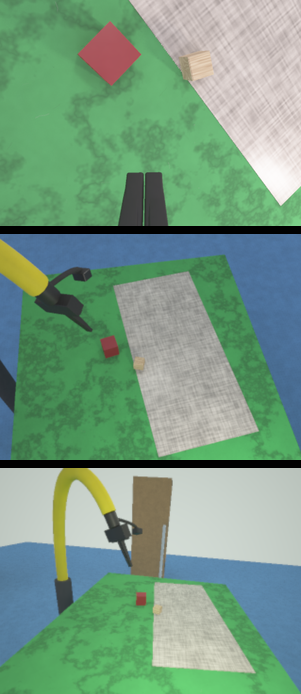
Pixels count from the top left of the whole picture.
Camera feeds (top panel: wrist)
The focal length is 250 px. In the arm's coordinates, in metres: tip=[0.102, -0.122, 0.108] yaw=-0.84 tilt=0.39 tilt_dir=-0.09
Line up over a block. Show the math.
Block: at (109, 54)
Going straight down, the gripper lands at: (103, 109)
Gap right in the image ≈ 0.005 m
Gap up in the image ≈ 0.068 m
Image right, in the arm's axes = (cos(yaw), sin(yaw)) = (cos(-0.84), sin(-0.84)) = (0.667, -0.745)
Image up, in the arm's axes = (-sin(yaw), cos(yaw)) = (0.745, 0.667)
Move = gap right × image right + gap up × image up = 0.005 × (0.667, -0.745) + 0.068 × (0.745, 0.667) = (0.054, 0.042) m
Target = tip + move = (0.102, -0.122) + (0.054, 0.042) = (0.156, -0.080) m
Distance to move = √(0.054² + 0.042²) = 0.068 m
Lined up before the move (within 0.02 m)? 0.068 ≥ 0.02, so no
